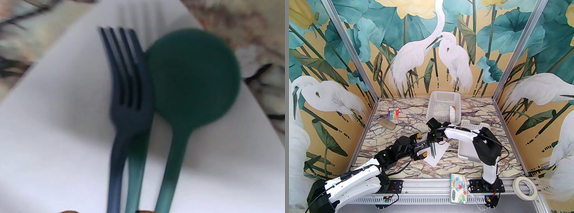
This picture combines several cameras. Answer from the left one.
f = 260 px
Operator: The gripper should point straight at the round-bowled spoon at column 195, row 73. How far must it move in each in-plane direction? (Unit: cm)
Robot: 3.1 to the right / 3.9 up
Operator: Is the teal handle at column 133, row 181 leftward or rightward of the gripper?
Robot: right
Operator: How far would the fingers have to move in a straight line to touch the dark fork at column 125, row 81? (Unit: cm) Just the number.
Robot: 5.1
